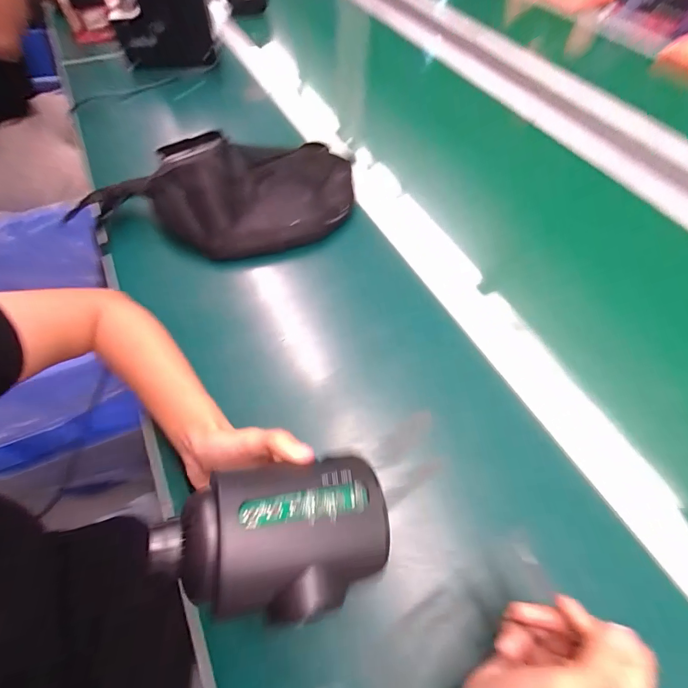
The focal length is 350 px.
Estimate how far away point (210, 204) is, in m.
0.419
